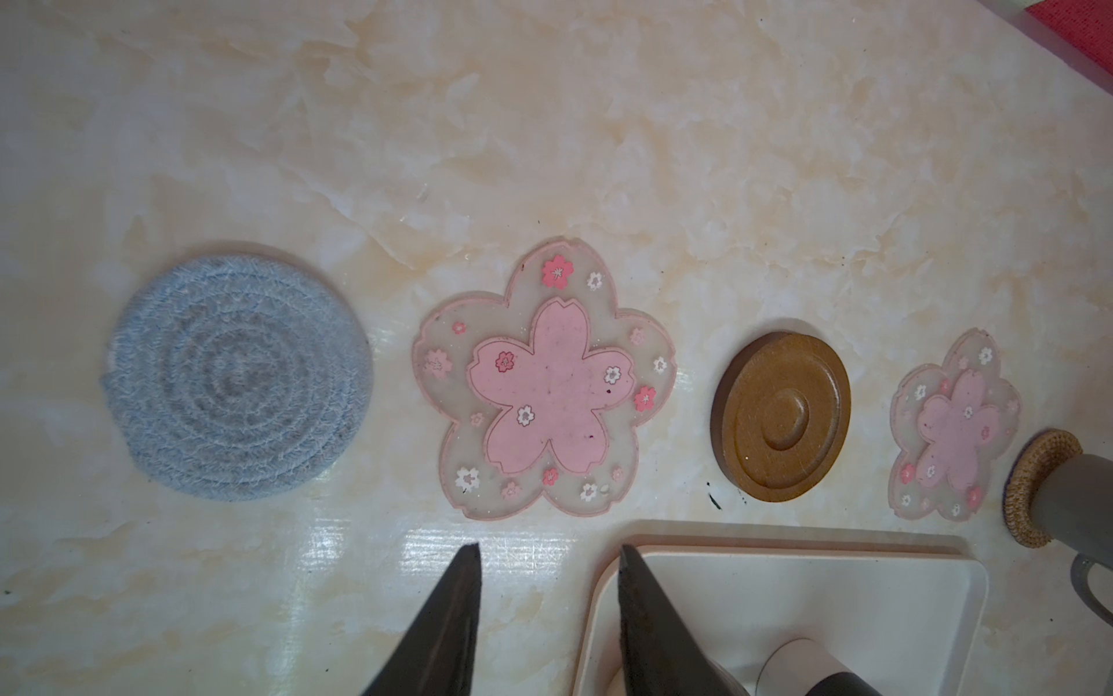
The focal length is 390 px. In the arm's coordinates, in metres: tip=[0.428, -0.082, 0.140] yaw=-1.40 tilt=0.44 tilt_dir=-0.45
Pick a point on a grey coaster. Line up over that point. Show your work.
Grey coaster: at (241, 380)
Spot straight below the gripper: (484, 413)
Offset right in the picture ≈ -0.111 m
Offset up in the picture ≈ 0.024 m
Picture right, in the arm's axes = (cos(yaw), sin(yaw)) = (cos(-1.40), sin(-1.40)) = (0.170, -0.985)
Picture up, in the arm's axes = (-sin(yaw), cos(yaw)) = (0.985, 0.170)
Move = offset right × picture right + offset up × picture up = -0.111 × (0.170, -0.985) + 0.024 × (0.985, 0.170) = (0.005, 0.113) m
New position = tip + move = (0.428, -0.082) + (0.005, 0.113) = (0.433, 0.031) m
Length of the move = √(0.005² + 0.113²) = 0.113 m
Lined up before moving (within 0.02 m)? 0.113 ≥ 0.02, so no
